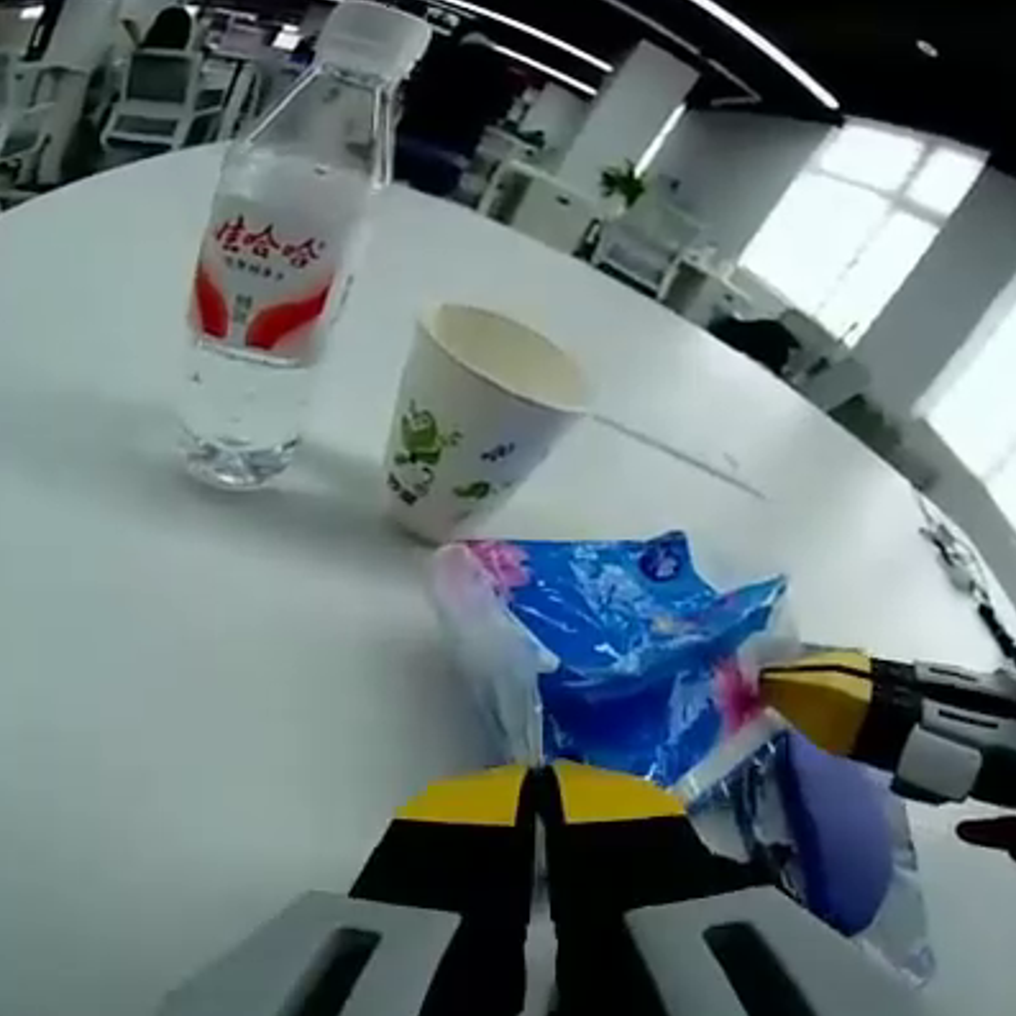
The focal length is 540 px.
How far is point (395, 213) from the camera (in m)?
0.586
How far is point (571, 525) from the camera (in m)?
0.279
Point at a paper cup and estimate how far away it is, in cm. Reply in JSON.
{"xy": [487, 397], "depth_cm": 17.1}
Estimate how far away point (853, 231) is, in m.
2.766
